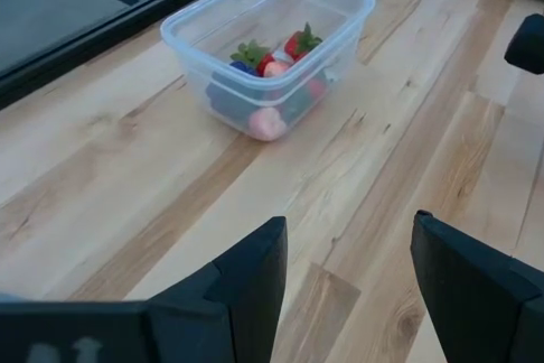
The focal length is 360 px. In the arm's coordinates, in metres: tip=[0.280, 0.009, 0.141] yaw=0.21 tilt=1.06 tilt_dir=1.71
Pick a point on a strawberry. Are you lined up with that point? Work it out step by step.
Strawberry: pixel (303, 40)
Going straight down, the gripper lands at: (301, 355)
Offset right in the image ≈ -0.009 m
Offset up in the image ≈ 0.295 m
Image right, in the arm's axes = (cos(yaw), sin(yaw)) = (cos(0.21), sin(0.21)) = (0.978, 0.208)
Image up, in the arm's axes = (-sin(yaw), cos(yaw)) = (-0.208, 0.978)
Move = offset right · image right + offset up · image up = -0.009 · (0.978, 0.208) + 0.295 · (-0.208, 0.978) = (-0.070, 0.287) m
New position = tip + move = (0.280, 0.009) + (-0.070, 0.287) = (0.210, 0.296) m
Length of the move = √((-0.070)² + 0.287²) = 0.295 m
Lined up (within 0.02 m)? 0.295 ≥ 0.02, so no
